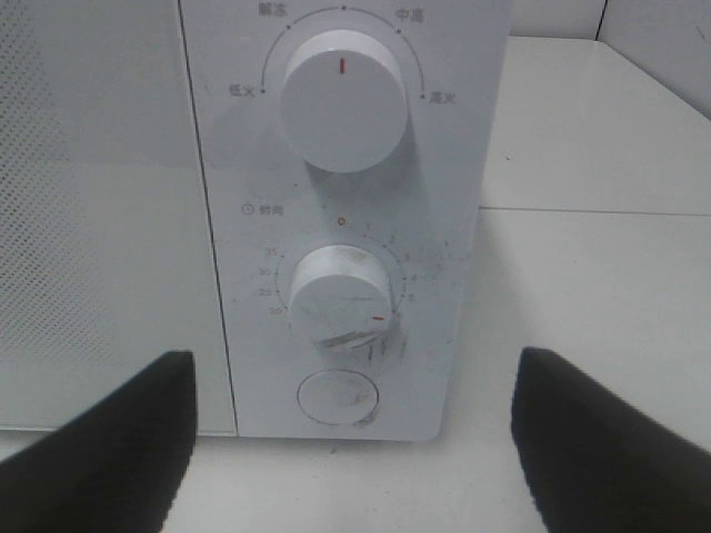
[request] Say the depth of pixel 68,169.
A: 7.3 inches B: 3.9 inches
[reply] A
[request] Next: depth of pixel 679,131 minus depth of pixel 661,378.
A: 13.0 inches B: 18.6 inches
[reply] A
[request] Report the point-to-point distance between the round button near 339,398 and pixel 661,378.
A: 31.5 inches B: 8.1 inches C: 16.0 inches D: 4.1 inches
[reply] B
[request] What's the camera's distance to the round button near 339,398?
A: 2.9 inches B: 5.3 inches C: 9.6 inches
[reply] C
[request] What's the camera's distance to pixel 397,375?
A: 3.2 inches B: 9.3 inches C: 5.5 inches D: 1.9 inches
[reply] B
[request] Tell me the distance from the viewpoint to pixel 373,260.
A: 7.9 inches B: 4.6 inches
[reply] A
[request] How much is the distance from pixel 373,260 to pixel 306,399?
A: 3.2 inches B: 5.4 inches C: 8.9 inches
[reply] A
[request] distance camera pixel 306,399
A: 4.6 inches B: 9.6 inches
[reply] B
